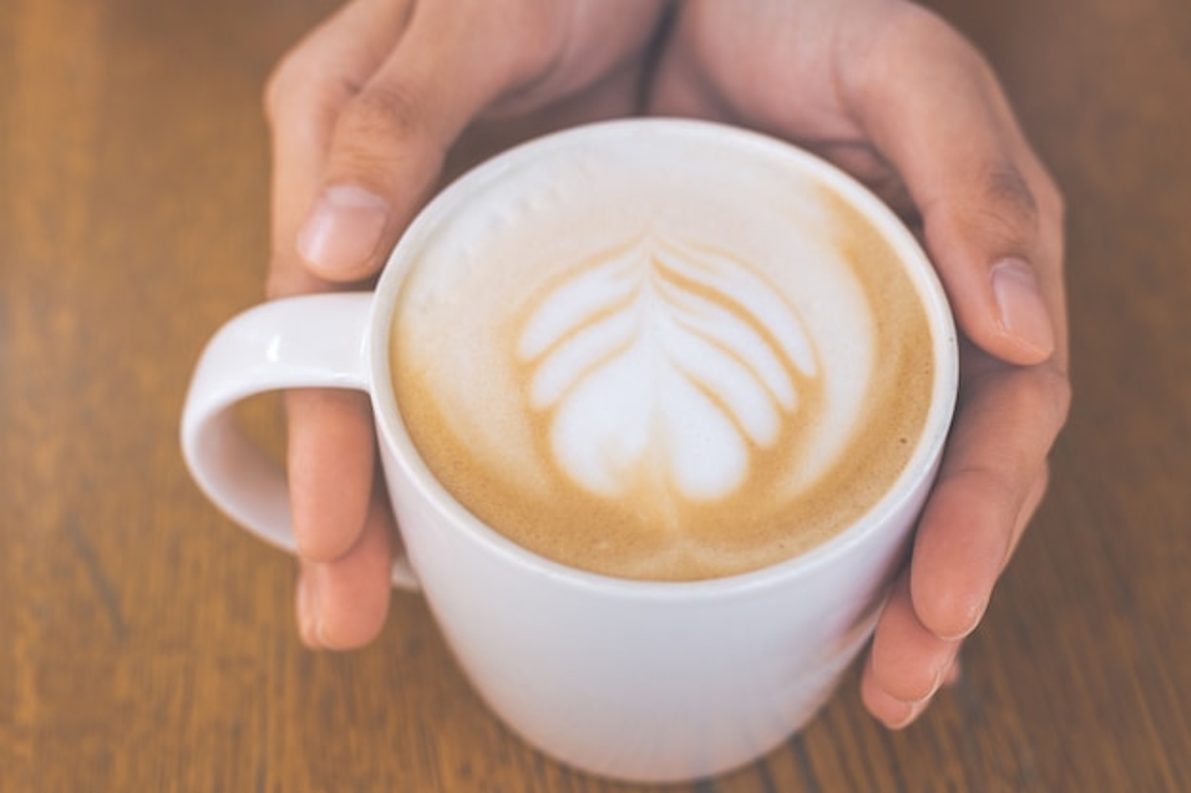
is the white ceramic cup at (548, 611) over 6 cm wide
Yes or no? yes
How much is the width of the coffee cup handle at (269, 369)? 3.5 cm
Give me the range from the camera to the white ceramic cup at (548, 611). 27.7 cm
